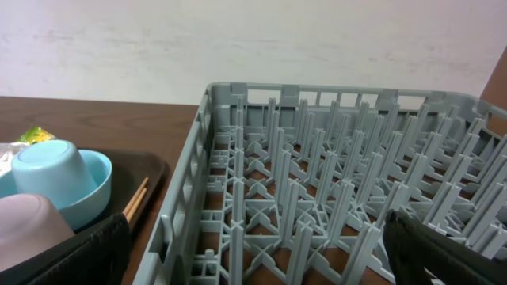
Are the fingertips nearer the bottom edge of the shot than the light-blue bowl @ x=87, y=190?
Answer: Yes.
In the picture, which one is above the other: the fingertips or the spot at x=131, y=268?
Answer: In the picture, the fingertips are above the spot at x=131, y=268.
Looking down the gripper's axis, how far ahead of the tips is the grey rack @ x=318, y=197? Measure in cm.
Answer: Still 19.6 centimeters.
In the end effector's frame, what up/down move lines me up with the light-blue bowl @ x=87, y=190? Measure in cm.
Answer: It's 10.0 centimeters down in the gripper's frame.
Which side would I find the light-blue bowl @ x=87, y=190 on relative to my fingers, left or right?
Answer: Should be left.
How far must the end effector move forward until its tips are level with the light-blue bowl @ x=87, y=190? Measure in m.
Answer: Roughly 0.168 meters.
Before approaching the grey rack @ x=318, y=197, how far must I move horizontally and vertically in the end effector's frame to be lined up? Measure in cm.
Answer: The gripper should go 8.4 centimeters to the right and 12.9 centimeters down.
